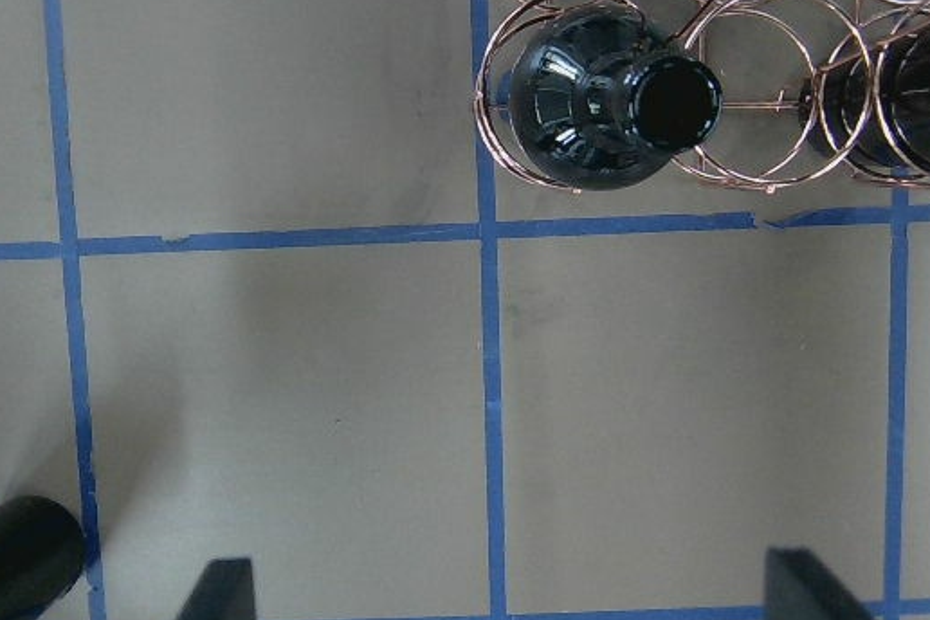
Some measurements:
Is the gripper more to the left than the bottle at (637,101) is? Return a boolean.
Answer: True
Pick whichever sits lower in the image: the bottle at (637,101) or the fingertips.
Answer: The fingertips
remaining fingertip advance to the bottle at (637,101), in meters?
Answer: 0.077 m
